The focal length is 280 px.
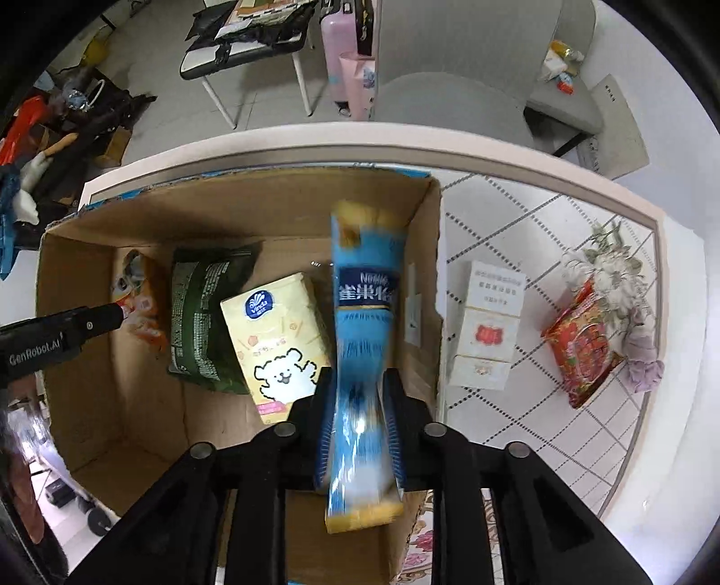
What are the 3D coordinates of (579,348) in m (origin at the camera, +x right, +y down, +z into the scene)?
(0.205, 0.040, 0.194)

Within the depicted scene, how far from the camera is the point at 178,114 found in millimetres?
937

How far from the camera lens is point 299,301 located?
0.564 feet

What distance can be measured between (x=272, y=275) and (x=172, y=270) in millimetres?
90

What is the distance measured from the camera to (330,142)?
0.715ft

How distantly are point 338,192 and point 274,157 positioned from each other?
0.132 m

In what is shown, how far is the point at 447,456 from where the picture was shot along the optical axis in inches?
2.46

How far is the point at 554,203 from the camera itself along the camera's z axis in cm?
21.7

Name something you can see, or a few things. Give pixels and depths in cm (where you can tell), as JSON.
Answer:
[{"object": "open cardboard box", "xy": [90, 251]}, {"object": "grey chair", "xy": [455, 85], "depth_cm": 48.3}, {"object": "orange snack bag", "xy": [139, 301], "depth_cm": 18.0}, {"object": "pink suitcase", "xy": [341, 49]}, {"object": "blue Nestle pack", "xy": [364, 315]}, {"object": "red snack bag", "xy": [580, 346], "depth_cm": 19.4}]

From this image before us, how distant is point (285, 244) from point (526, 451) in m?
0.211

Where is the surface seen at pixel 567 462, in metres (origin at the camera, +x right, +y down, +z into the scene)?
(0.256, 0.191, 0.226)

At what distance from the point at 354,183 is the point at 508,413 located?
240mm

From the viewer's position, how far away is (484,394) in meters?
0.225

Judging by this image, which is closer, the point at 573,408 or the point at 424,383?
the point at 424,383

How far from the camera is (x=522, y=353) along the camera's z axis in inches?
8.83

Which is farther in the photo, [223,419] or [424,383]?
[223,419]

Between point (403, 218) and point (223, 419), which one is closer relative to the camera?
point (403, 218)

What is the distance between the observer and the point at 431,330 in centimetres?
12.6
